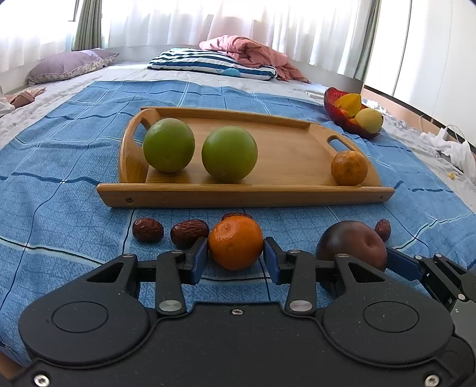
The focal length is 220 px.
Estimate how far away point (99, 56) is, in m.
1.10
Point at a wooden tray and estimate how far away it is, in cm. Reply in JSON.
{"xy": [246, 194], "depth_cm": 21.3}
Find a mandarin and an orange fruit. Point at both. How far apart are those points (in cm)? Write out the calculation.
Mandarin: pixel (235, 243), depth: about 13.4 cm
Orange fruit: pixel (349, 167), depth: about 25.6 cm
Difference across the image: about 15.6 cm
Depth difference = 25.6 - 13.4 = 12.2 cm
Distance = sqrt(difference across the image^2 + depth difference^2) = sqrt(15.6^2 + 12.2^2) = 19.8 cm
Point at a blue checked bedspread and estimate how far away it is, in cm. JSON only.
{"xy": [75, 124], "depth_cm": 32.3}
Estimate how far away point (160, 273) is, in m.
0.08
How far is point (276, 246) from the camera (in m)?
0.12
